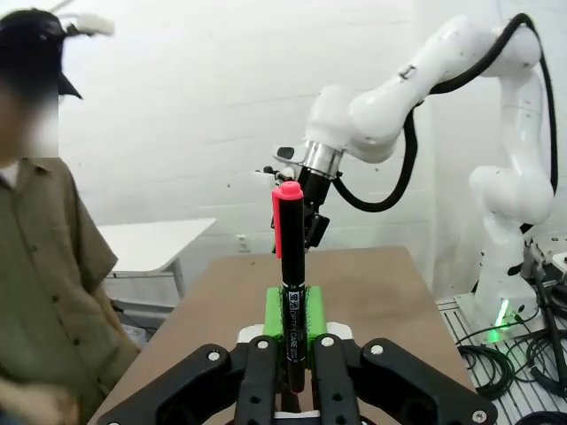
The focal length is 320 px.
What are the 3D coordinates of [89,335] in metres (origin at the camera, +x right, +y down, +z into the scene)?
(-0.379, 0.233, 0.521)

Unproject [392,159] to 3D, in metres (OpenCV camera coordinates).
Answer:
(0.591, -0.306, 1.643)

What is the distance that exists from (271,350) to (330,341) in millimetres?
21

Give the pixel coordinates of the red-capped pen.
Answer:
(288, 221)

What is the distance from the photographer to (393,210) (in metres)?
1.704

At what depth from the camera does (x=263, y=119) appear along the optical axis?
171.6 centimetres

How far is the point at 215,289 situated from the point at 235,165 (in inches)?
44.72

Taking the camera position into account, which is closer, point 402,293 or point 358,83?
point 402,293

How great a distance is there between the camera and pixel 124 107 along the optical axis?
1.810 meters

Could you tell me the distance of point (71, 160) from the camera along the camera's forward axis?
6.497ft

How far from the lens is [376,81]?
1.562m

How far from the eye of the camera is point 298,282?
5.14 inches

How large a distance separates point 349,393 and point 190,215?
193.7cm

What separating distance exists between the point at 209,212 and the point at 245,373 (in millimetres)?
1861

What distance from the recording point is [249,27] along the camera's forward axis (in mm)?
1584

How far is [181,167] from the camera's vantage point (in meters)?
1.854

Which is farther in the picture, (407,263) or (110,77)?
(110,77)

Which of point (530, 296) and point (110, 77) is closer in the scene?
point (530, 296)

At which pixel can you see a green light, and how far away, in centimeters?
(502, 312), 62.4 centimeters
